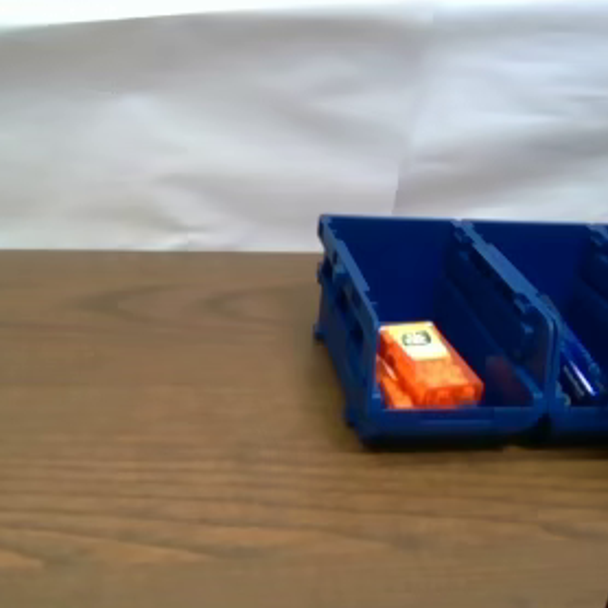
Figure out the length of the orange box located at (436, 377). A rough figure will do. Spell it out. Six centimetres
